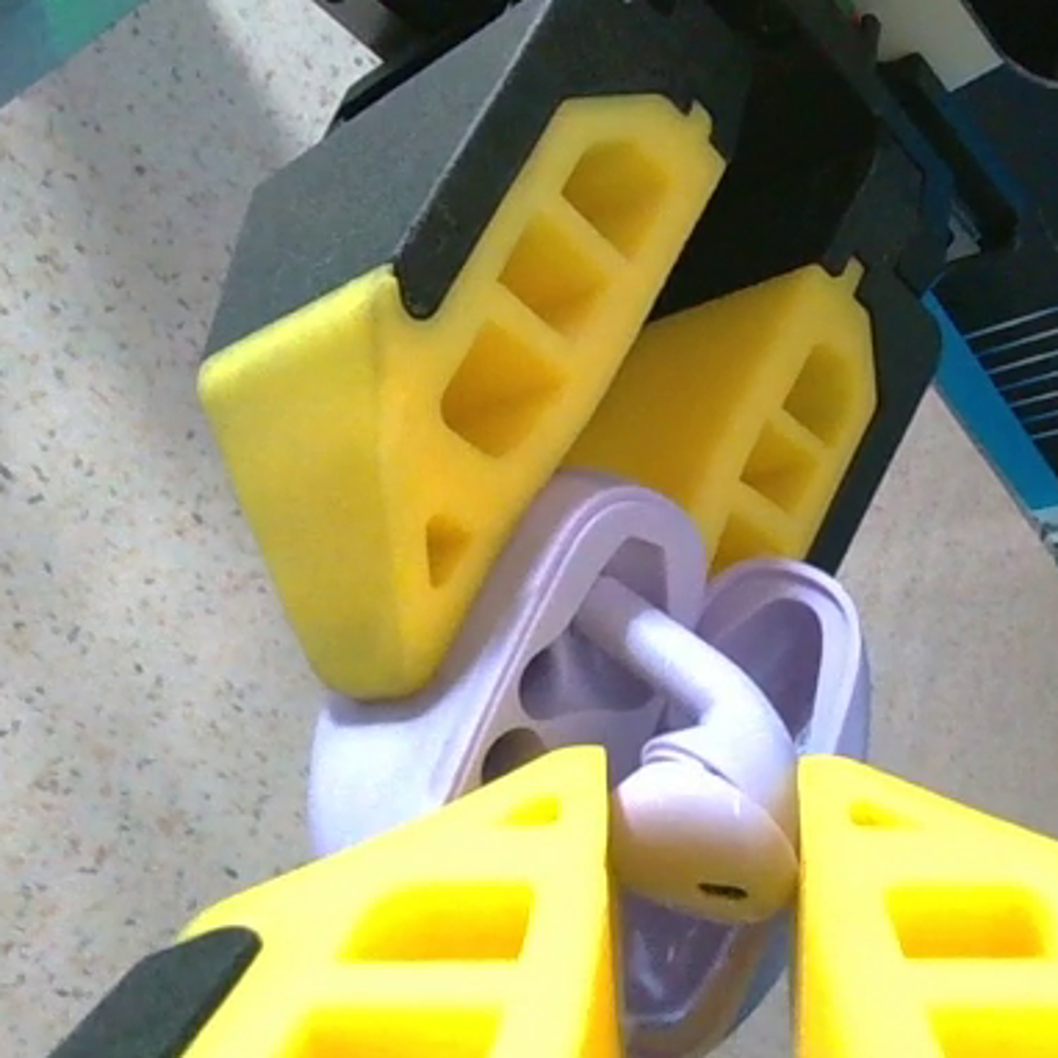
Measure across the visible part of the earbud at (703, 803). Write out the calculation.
True span ≈ 2.6 cm
Edge pixels: (677, 623), (720, 921)
Span in pixels = √((720 − 677)² + (921 − 623)²) = 301 px
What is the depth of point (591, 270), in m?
0.10
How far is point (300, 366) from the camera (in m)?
0.10
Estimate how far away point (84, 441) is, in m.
0.31
